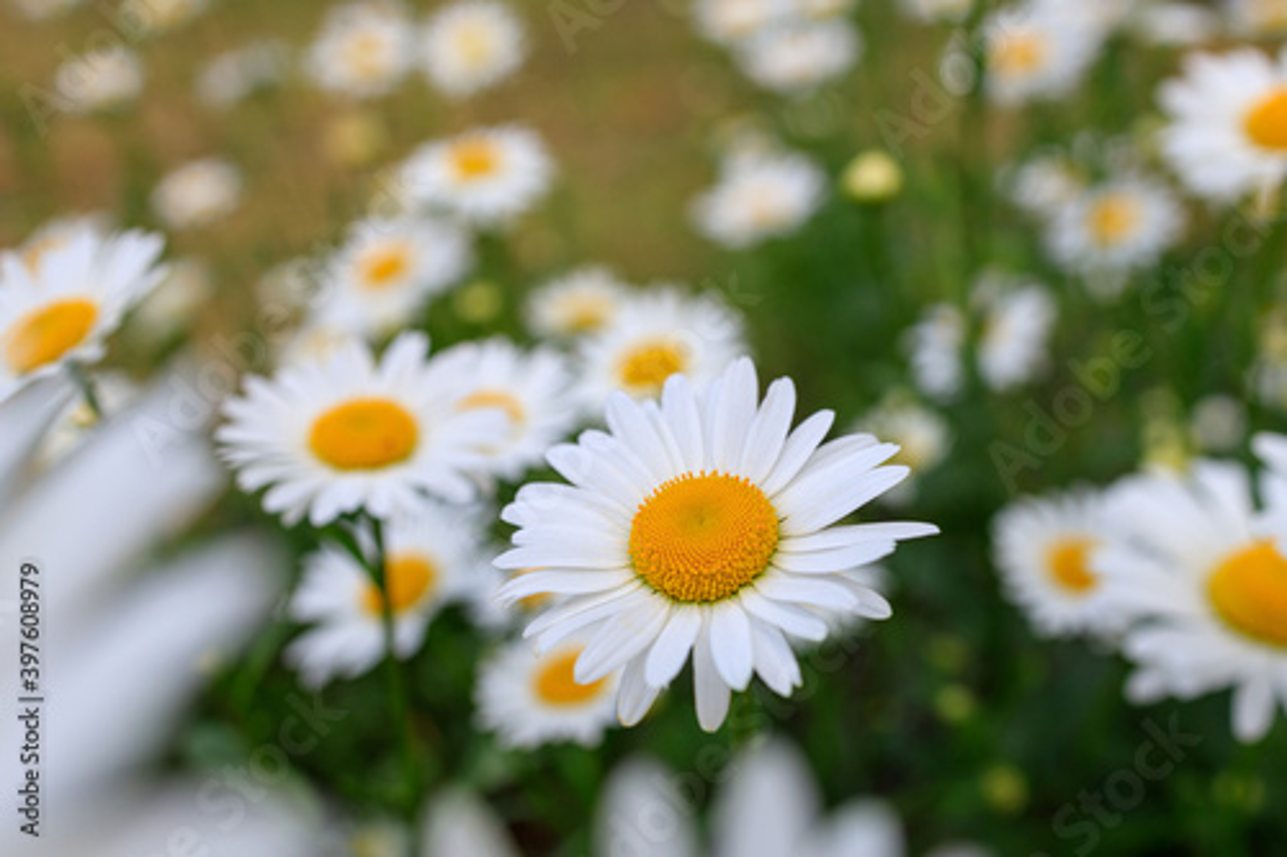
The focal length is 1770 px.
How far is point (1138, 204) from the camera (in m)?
0.511
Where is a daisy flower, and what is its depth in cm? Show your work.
Location: (703, 539)
Edges: (513, 600), (904, 472)
Size in pixels = √((904 − 513)² + (600 − 472)²) = 411 px
Physical size ≈ 5.2 cm
Distance = focal length × physical size / size in pixels = 1770 × 5.2 / 411 = 22.4 cm
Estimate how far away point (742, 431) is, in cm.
23.1
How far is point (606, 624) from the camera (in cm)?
21.5
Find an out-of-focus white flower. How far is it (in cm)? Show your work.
Location: (480, 173)
Edges: (402, 181), (552, 168)
Size in pixels = √((552 − 402)² + (181 − 168)²) = 151 px
Physical size ≈ 4.3 cm
Distance = focal length × physical size / size in pixels = 1770 × 4.3 / 151 = 50.4 cm
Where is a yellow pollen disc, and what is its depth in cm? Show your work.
Location: (703, 536)
Edges: (631, 557), (776, 516)
Size in pixels = √((776 − 631)² + (557 − 516)²) = 151 px
Physical size ≈ 1.9 cm
Distance = focal length × physical size / size in pixels = 1770 × 1.9 / 151 = 22.3 cm
